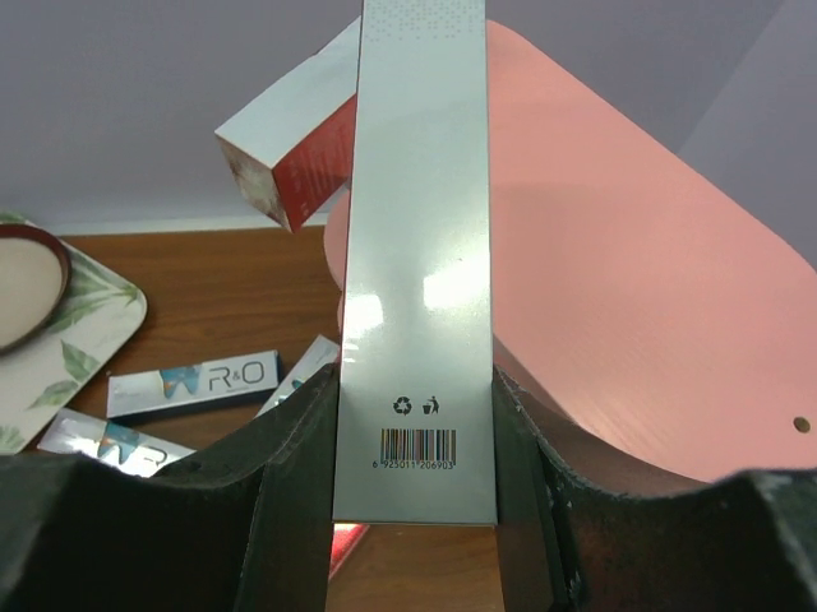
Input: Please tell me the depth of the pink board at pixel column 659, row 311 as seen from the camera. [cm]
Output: That's 27.3 centimetres.
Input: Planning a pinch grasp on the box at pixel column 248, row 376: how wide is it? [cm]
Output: Maybe 4.9 centimetres.
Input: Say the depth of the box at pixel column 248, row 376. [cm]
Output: Roughly 57.3 centimetres.
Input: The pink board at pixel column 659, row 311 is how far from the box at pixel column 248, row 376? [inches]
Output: My estimate is 17.7 inches.
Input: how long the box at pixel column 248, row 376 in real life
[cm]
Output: 18.7 centimetres, roughly.
